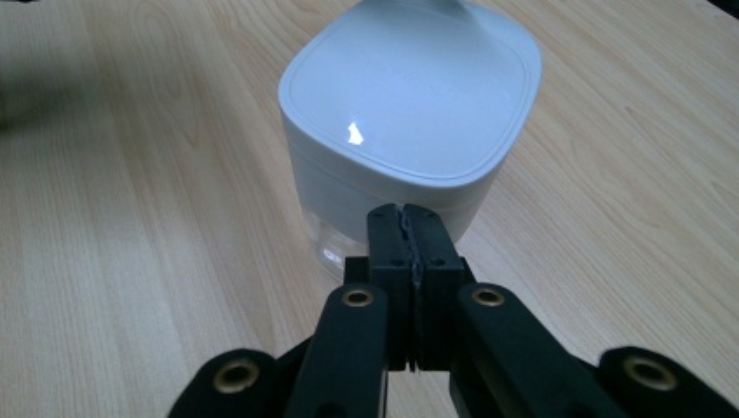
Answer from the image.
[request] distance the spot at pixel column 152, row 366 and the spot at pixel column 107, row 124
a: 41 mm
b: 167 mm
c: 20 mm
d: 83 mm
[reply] b
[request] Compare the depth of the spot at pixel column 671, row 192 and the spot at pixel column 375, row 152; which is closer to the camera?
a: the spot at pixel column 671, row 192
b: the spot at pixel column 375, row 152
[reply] b
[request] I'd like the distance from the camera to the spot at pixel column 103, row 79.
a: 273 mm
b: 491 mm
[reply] a
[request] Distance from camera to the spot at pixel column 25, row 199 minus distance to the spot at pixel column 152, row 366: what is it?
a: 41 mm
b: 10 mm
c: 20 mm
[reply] a
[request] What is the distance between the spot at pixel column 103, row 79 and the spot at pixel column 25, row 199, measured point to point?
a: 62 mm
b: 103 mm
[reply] b
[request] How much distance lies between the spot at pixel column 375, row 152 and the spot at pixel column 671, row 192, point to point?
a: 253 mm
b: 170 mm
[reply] a
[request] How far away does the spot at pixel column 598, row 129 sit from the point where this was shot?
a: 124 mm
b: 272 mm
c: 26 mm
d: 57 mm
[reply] b
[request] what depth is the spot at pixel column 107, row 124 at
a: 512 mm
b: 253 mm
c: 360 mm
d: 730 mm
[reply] b
